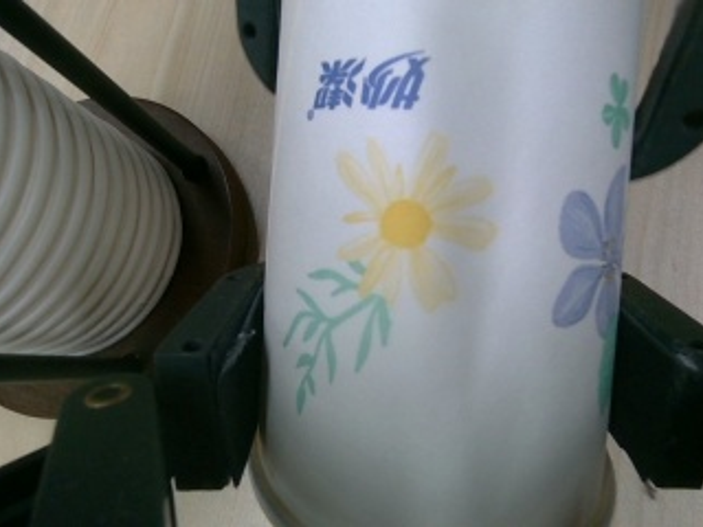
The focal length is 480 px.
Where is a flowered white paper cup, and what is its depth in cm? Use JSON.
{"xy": [455, 124], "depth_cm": 4.8}
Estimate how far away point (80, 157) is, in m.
0.11
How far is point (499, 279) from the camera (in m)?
0.05
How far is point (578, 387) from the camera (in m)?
0.05
